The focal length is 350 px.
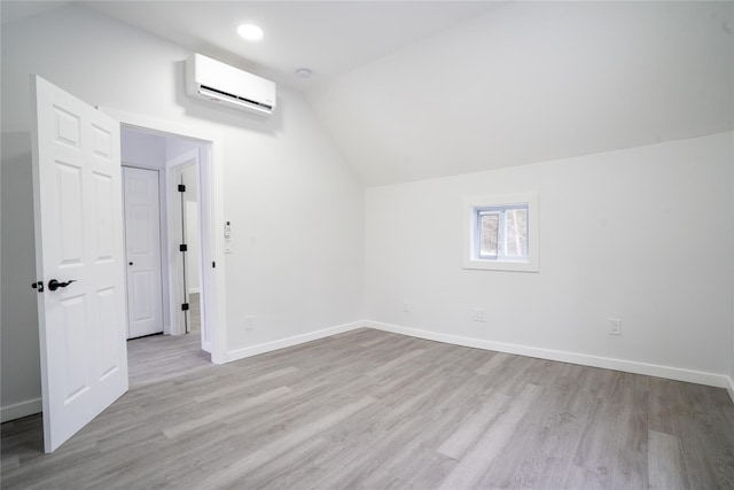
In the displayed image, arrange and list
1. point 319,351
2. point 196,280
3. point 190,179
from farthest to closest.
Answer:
point 196,280 → point 190,179 → point 319,351

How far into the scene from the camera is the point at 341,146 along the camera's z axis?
442 centimetres

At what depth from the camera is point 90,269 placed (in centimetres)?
228

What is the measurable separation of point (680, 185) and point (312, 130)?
138 inches

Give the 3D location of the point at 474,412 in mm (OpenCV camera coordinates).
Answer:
(713, 1114, 2338)

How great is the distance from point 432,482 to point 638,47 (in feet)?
9.89

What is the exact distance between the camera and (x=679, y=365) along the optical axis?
2816 millimetres

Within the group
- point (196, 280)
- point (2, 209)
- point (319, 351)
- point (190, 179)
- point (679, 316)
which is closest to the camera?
point (2, 209)

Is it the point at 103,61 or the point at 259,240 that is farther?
the point at 259,240

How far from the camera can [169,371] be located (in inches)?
124

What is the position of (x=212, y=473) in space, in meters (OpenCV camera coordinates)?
(-0.76, 1.12, 1.73)

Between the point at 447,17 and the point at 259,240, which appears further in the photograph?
the point at 259,240

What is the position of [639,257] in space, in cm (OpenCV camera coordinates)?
(229, 11, 296)

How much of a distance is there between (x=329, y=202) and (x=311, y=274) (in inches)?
36.5

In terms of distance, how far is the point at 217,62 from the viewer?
3004 mm

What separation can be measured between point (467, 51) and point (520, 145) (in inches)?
40.9

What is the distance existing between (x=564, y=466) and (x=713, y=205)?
92.5 inches

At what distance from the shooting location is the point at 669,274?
9.34 feet

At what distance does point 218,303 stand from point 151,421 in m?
1.17

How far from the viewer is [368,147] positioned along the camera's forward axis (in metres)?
4.25

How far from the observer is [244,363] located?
3.30 meters

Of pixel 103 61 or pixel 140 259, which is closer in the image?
pixel 103 61

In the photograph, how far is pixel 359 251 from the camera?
4785mm
